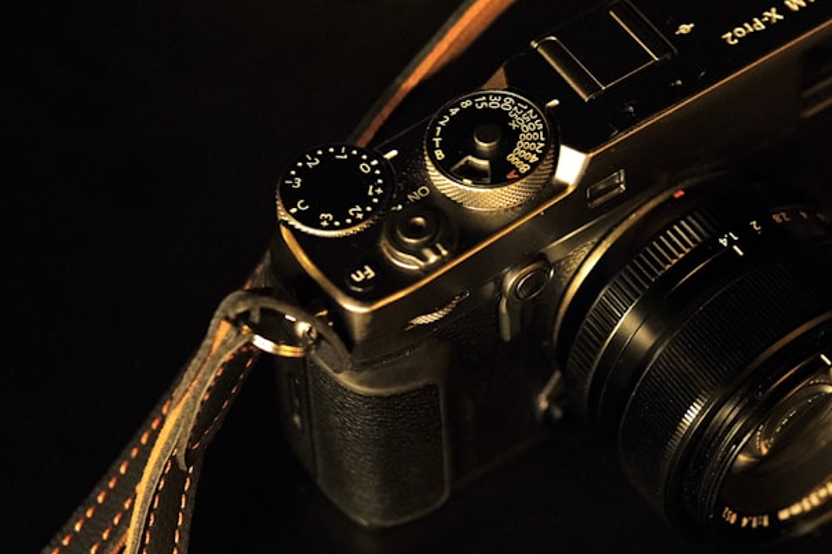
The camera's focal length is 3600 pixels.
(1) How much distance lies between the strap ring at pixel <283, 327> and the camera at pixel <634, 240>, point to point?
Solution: About 6.7 centimetres
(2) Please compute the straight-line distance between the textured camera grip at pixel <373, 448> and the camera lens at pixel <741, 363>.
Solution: About 7.0 centimetres
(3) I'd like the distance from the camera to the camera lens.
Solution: About 63.0 centimetres
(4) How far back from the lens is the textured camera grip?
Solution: About 64.8 centimetres
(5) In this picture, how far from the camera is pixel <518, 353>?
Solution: About 65.4 centimetres
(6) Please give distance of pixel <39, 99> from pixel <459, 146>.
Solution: About 13.8 centimetres
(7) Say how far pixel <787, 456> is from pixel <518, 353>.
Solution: About 5.7 centimetres
